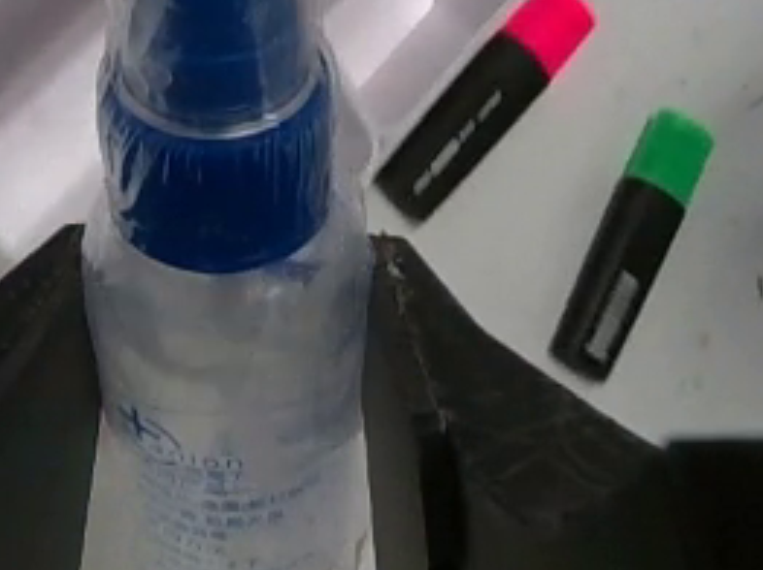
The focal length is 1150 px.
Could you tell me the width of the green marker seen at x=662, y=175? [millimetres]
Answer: 27 mm
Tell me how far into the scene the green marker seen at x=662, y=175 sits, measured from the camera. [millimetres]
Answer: 421 mm
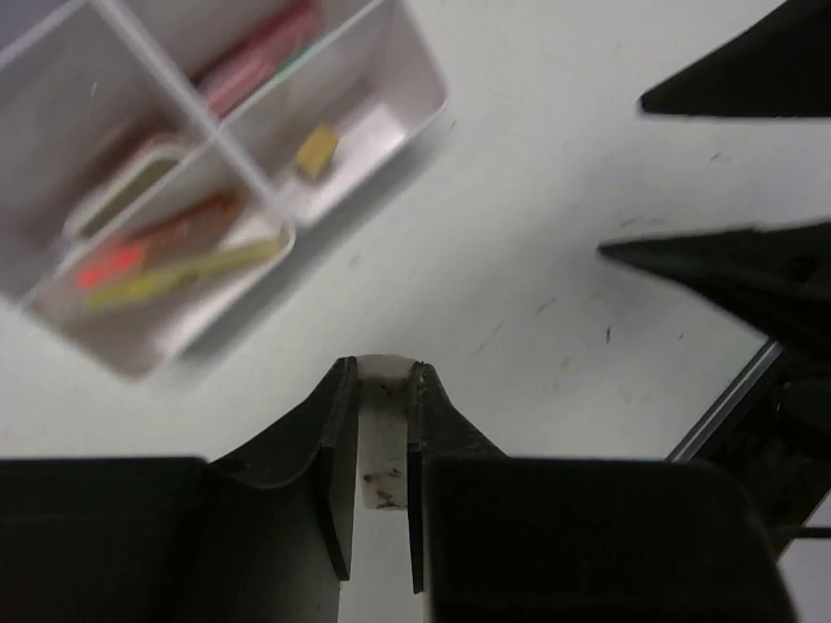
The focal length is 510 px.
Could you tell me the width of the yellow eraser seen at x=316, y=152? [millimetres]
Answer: 15 mm
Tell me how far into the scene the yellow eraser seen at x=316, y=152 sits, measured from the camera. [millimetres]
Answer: 251 mm
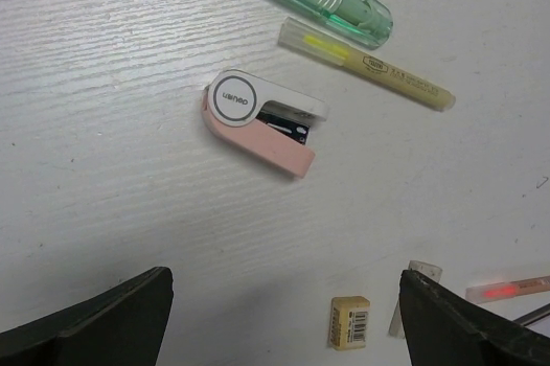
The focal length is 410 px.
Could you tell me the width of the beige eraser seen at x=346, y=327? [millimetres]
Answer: 23 mm
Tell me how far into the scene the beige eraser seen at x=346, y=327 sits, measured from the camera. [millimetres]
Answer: 262 mm
